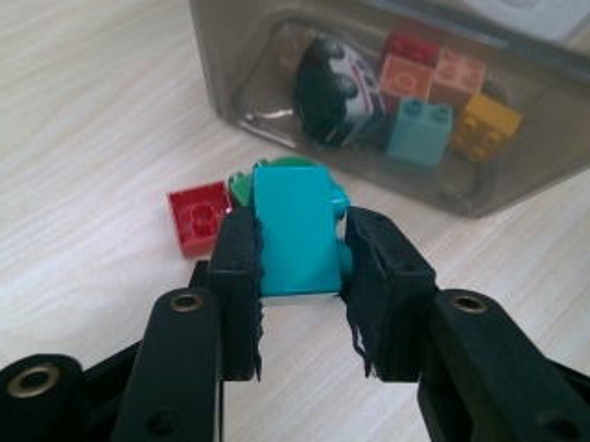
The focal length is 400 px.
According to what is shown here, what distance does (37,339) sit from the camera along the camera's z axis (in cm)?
19.2

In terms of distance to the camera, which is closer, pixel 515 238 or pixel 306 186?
pixel 306 186

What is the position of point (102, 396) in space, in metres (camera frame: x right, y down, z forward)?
(-0.031, 0.028, 0.062)

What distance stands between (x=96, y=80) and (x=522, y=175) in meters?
0.259

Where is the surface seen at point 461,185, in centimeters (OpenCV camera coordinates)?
(9.1, -2.0, 22.5)

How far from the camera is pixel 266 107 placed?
0.823ft

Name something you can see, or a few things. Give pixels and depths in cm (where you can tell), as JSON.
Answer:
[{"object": "green brick", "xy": [244, 188]}, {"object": "toy car", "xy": [330, 78], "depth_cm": 20.7}, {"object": "red brick", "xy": [198, 216], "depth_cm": 21.2}, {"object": "teal brick", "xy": [297, 227], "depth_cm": 9.9}]

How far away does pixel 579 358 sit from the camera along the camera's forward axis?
0.230 m

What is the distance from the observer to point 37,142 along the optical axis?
234mm

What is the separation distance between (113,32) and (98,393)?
11.28 inches

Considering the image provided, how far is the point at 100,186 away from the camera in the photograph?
0.752 feet

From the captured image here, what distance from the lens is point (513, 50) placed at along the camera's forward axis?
131mm

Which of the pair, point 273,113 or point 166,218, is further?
point 273,113

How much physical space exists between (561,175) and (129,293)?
0.719ft

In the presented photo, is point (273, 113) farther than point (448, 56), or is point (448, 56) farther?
point (273, 113)

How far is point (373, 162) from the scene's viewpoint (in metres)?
0.243

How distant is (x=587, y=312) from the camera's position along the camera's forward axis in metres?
0.242

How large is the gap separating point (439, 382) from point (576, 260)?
233 millimetres
